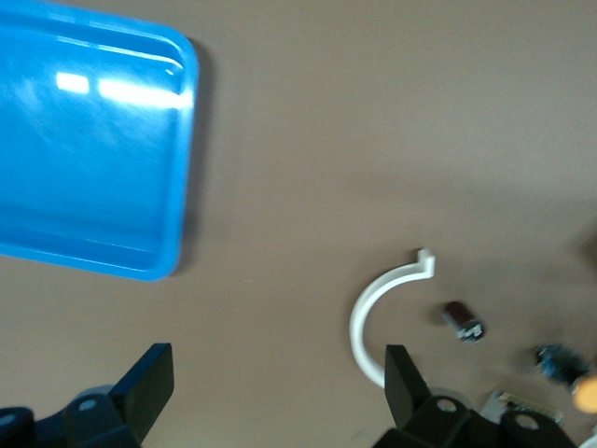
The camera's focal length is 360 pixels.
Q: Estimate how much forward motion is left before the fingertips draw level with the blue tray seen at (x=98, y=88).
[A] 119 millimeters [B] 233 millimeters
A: [B] 233 millimeters
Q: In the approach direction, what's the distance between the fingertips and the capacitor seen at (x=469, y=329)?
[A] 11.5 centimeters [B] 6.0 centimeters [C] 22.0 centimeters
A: [C] 22.0 centimeters
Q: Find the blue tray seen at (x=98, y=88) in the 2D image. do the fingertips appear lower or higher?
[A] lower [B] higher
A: [A] lower
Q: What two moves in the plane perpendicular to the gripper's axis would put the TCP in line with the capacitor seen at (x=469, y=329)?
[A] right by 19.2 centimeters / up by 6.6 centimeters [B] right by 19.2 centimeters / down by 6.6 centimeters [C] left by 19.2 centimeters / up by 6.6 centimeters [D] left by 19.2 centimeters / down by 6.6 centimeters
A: [B] right by 19.2 centimeters / down by 6.6 centimeters
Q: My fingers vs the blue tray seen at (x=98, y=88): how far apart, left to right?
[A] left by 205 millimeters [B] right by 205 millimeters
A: [A] left by 205 millimeters
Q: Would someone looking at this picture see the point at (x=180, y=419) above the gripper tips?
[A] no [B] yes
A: [A] no
